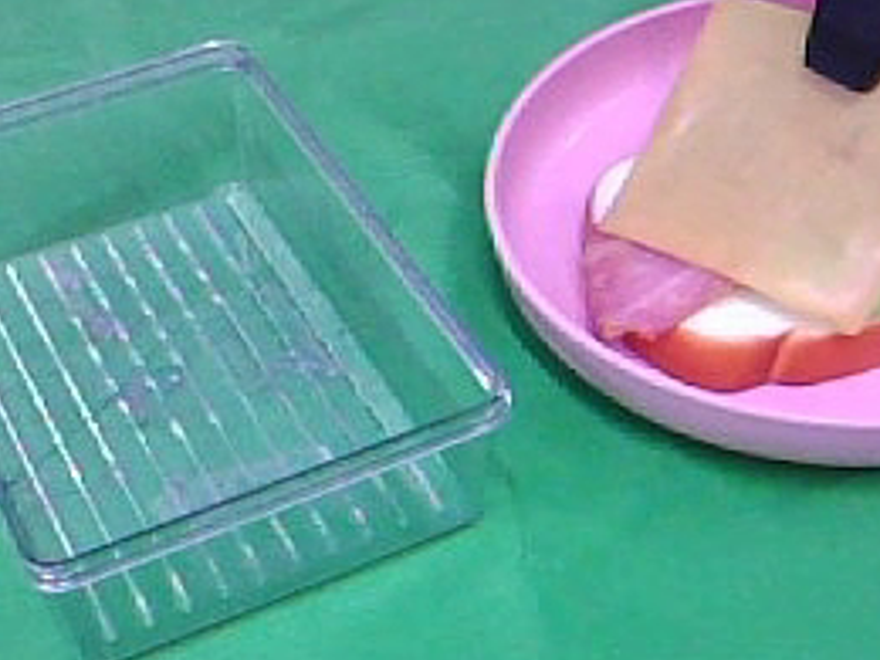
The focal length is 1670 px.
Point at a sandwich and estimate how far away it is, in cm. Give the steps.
Pixel: (800, 231)
Opposite edges: (788, 8), (855, 370)
Apparent span = √((855 − 788)² + (370 − 8)²) = 368 px
True span ≈ 11.5 cm
Depth = focal length × true span ÷ apparent span = 1670 × 11.5 ÷ 368 = 52.2 cm
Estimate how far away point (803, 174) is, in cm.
50.2
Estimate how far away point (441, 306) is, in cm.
45.5
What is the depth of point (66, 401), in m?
0.506
